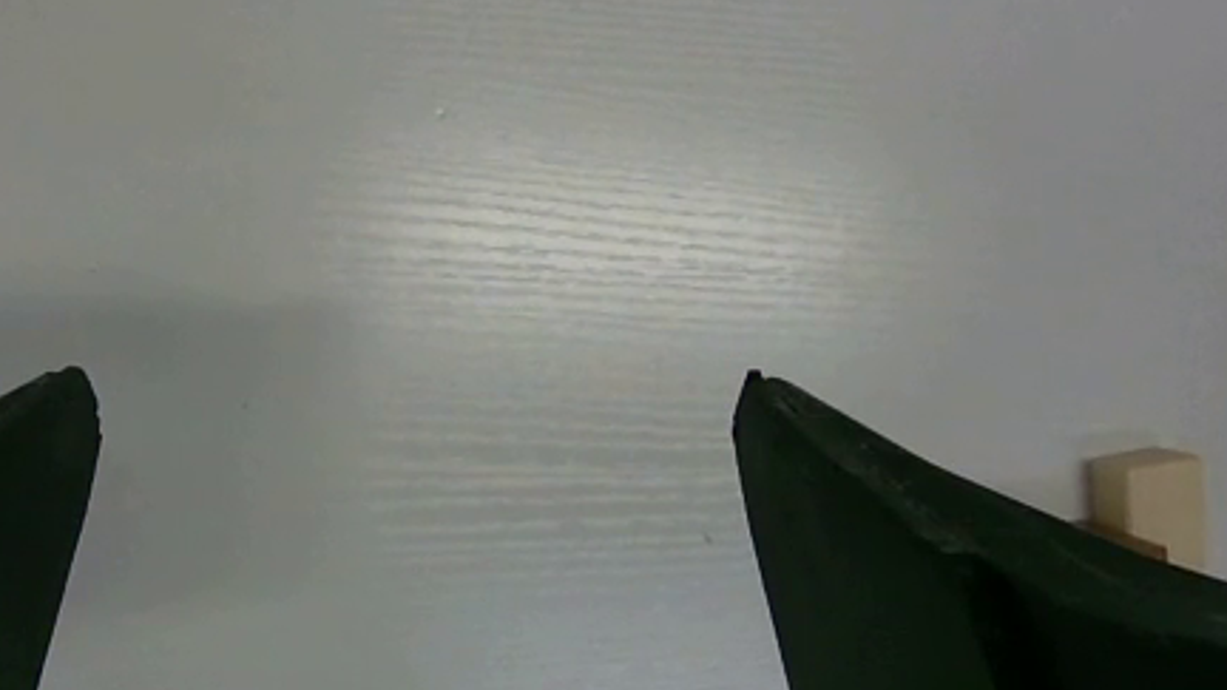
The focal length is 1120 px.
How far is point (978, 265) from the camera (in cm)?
33.2
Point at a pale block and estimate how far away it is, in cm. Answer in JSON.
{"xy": [1148, 495], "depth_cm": 33.5}
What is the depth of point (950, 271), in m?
0.330
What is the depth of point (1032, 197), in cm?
33.7
